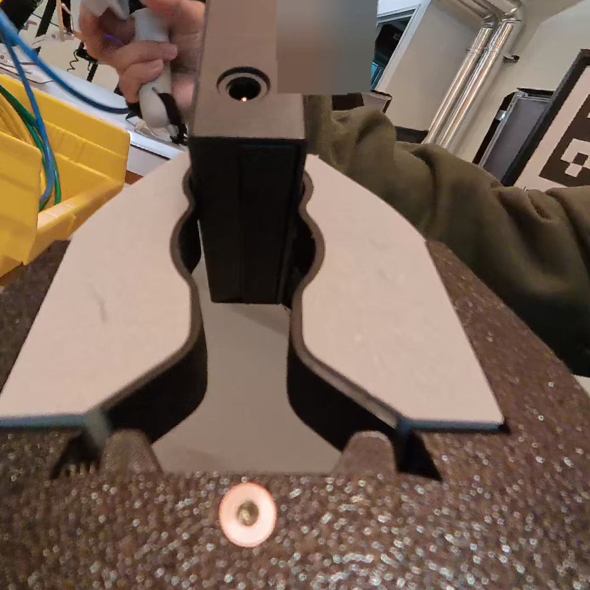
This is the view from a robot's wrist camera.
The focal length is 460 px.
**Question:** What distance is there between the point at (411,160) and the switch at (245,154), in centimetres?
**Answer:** 32.2 centimetres.

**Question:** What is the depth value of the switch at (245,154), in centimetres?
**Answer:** 9.1 centimetres.

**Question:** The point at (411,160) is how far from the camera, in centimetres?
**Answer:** 38.2 centimetres.

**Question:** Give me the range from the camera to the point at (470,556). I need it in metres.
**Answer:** 0.055 metres.

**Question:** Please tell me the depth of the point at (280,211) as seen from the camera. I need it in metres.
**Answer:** 0.109 metres.

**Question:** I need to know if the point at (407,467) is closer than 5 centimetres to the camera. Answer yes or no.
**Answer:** No.

